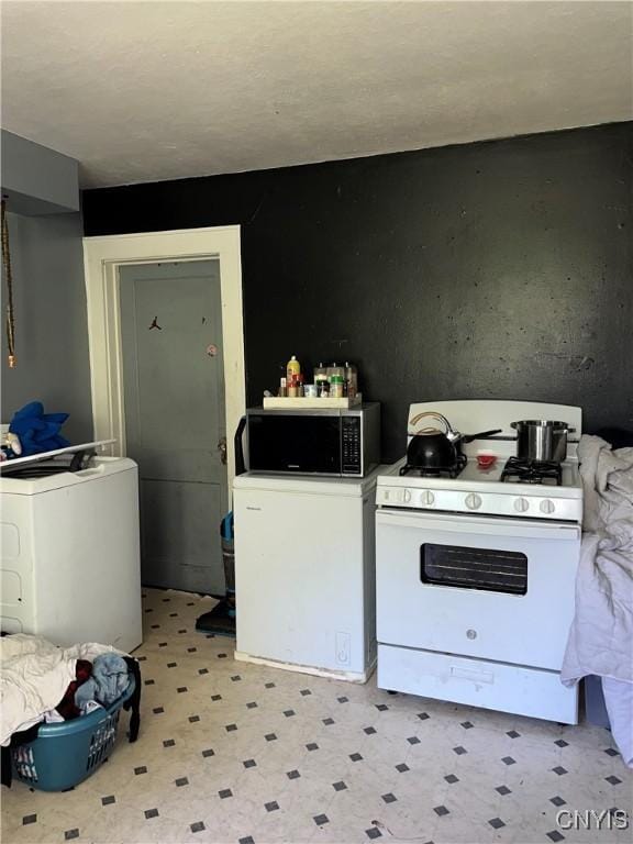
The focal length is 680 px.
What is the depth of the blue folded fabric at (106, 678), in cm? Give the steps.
Edges: (105, 652), (105, 708)
Actual size ≈ 18.5 cm
Size in pixels = 708 - 652 = 56 px
Depth = focal length * actual size / size in pixels = 680 * 18.5 / 56 = 224.6 cm
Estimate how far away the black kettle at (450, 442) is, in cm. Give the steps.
Edges: (409, 433), (501, 432)
Actual size ≈ 36.2 cm
Size in pixels = sqrt((501 - 409)^2 + (433 - 432)^2) = 92 px
Depth = focal length * actual size / size in pixels = 680 * 36.2 / 92 = 267.6 cm
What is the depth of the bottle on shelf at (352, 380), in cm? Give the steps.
Edges: (350, 363), (351, 398)
Actual size ≈ 16.7 cm
Size in pixels = sqrt((351 - 350)^2 + (398 - 363)^2) = 35 px
Depth = focal length * actual size / size in pixels = 680 * 16.7 / 35 = 324.5 cm
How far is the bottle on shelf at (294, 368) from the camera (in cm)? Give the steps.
Edges: (293, 355), (293, 384)
Actual size ≈ 13.3 cm
Size in pixels = 384 - 355 = 29 px
Depth = focal length * actual size / size in pixels = 680 * 13.3 / 29 = 311.9 cm
